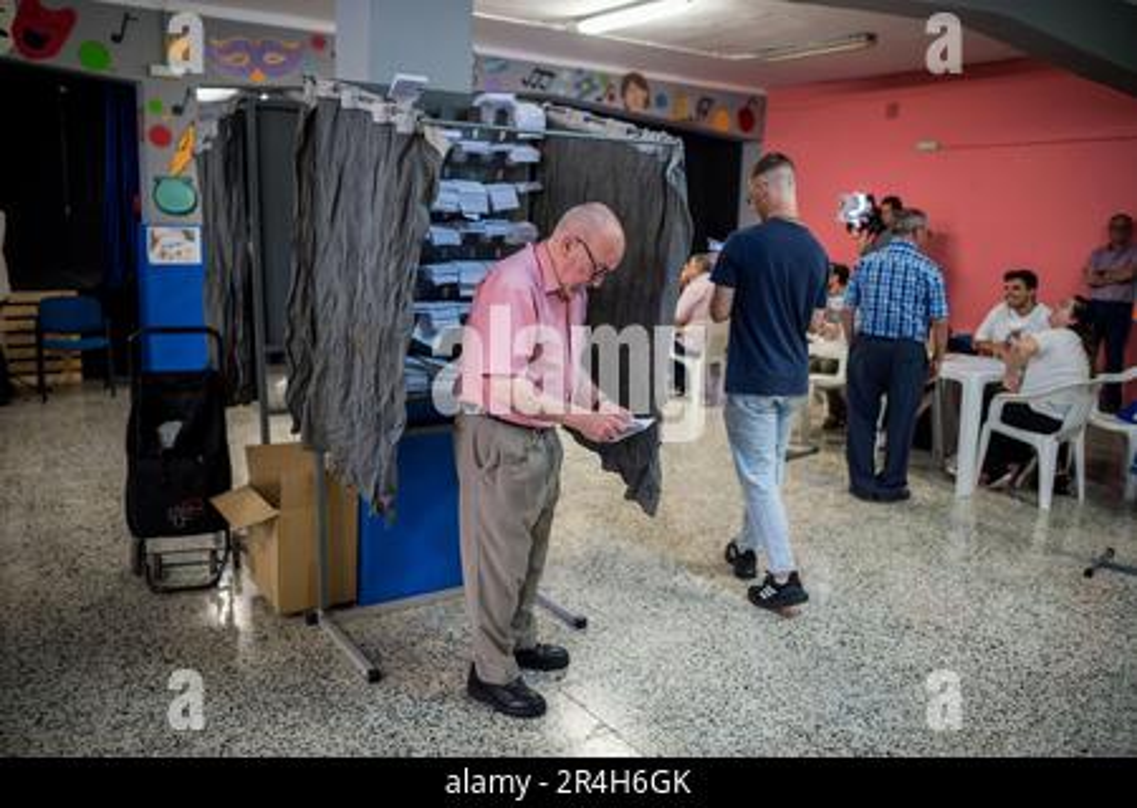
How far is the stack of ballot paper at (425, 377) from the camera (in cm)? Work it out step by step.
Opposite edges: (404, 364), (449, 364)
True size ≈ 15.3 cm
Apparent size = 449 - 404 = 45 px
Focal length ≈ 960 px
Distance from the camera = focal length * true size / apparent size = 960 * 15.3 / 45 = 326.4 cm
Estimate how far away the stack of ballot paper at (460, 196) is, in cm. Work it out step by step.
Opposite edges: (433, 202), (489, 208)
True size ≈ 19.1 cm
Apparent size = sqrt((489 - 433)^2 + (208 - 202)^2) = 56 px
Distance from the camera = focal length * true size / apparent size = 960 * 19.1 / 56 = 327.4 cm
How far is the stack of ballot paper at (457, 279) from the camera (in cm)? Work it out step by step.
Opposite edges: (419, 270), (493, 266)
True size ≈ 25.5 cm
Apparent size = sqrt((493 - 419)^2 + (270 - 266)^2) = 74 px
Distance from the camera = focal length * true size / apparent size = 960 * 25.5 / 74 = 330.8 cm
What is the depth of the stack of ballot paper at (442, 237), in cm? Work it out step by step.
Opposite edges: (427, 236), (461, 236)
True size ≈ 11.7 cm
Apparent size = 461 - 427 = 34 px
Distance from the camera = focal length * true size / apparent size = 960 * 11.7 / 34 = 330.4 cm
